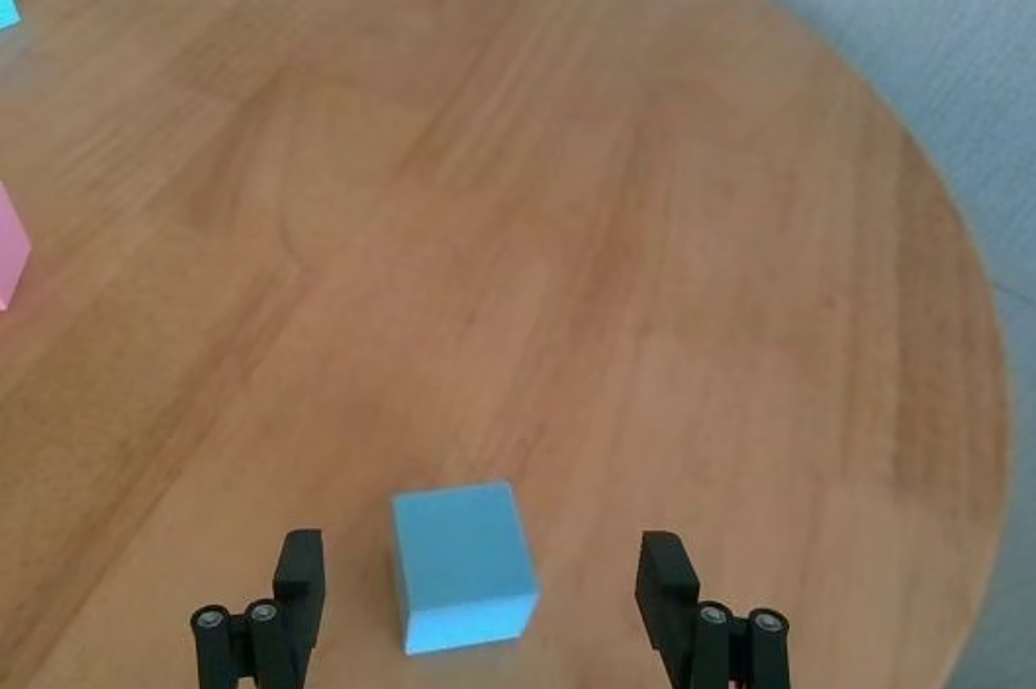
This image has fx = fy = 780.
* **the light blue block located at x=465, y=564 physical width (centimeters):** 3
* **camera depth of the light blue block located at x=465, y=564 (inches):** 7
